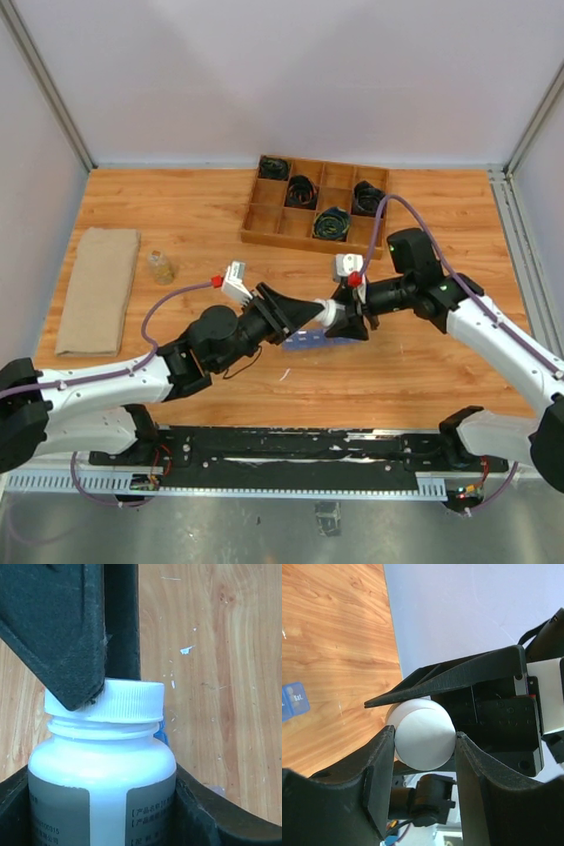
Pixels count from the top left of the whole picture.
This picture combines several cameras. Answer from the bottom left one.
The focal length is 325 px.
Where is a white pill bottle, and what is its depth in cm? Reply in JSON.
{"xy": [101, 800], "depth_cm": 8.9}
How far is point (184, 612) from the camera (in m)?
0.360
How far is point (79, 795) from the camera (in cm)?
8.9
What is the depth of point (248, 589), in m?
0.367
